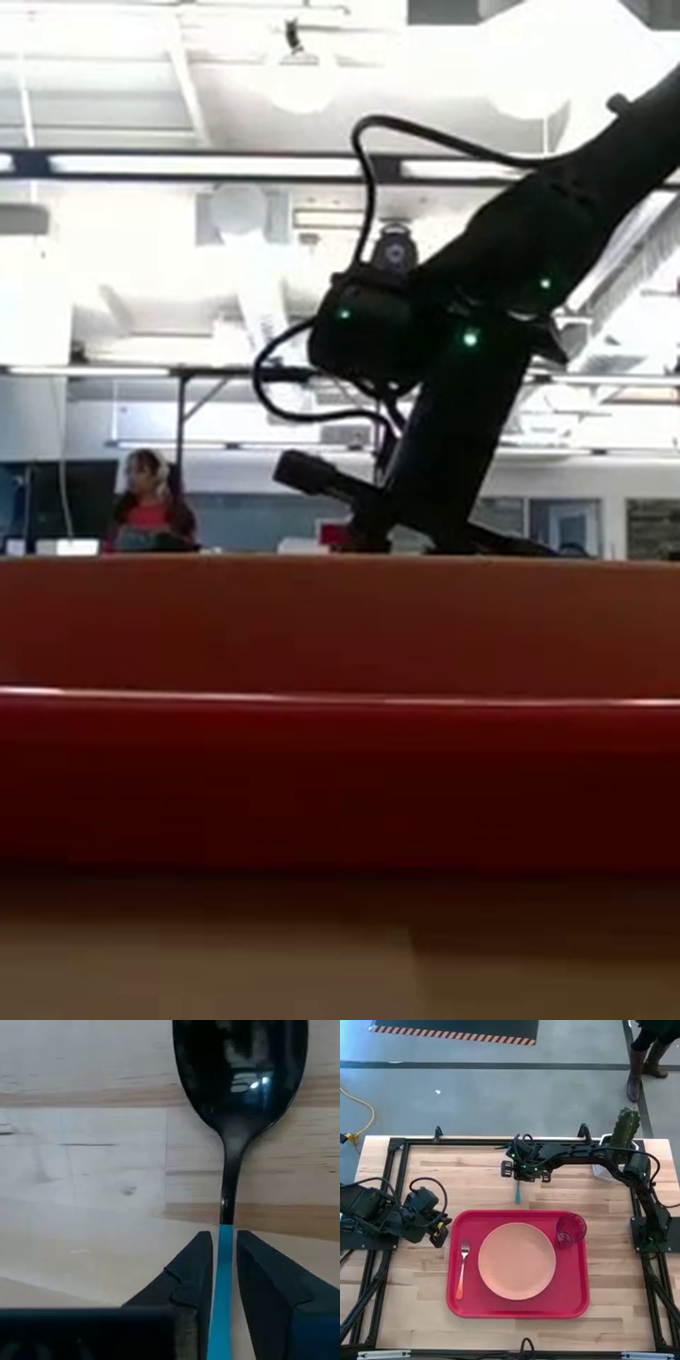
(1) How much must you move, and which ways, to put your fingers on the spoon at pixel column 238, row 1109?
Solution: 3 mm right, 45 mm up and 7 mm forward to get there.
